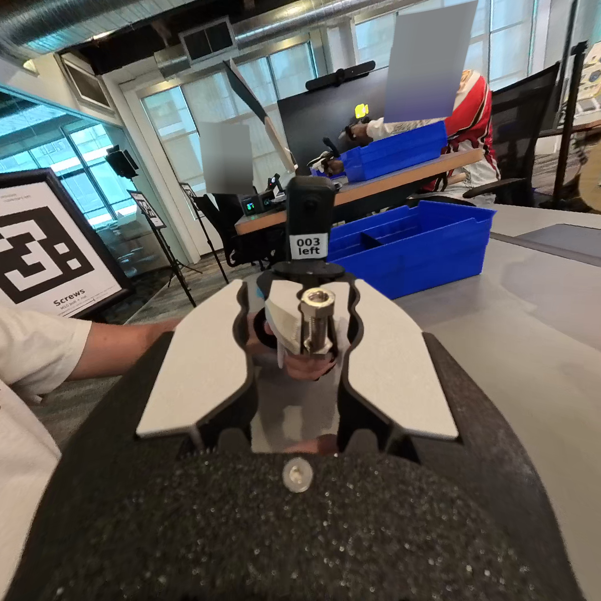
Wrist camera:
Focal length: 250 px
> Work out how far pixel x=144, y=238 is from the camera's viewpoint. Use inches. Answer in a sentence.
The camera is separated from pixel x=144, y=238 by 163.9 in.
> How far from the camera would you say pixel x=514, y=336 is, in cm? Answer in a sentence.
Looking through the camera, pixel x=514, y=336 is about 28.9 cm away.
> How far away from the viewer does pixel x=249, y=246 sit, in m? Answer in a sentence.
Seen from the camera, pixel x=249, y=246 lies at a depth of 2.236 m.
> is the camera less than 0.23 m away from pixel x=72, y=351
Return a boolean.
False
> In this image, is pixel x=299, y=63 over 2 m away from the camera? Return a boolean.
True
